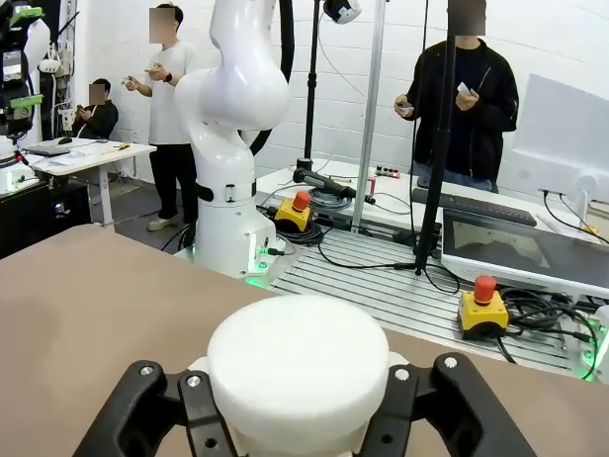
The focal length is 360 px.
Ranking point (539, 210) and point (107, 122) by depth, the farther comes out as point (107, 122).
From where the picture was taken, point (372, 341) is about 9.8cm away.
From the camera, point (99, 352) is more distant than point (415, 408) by 19.5cm.
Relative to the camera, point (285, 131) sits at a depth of 272.9cm.
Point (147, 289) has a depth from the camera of 40.8cm.
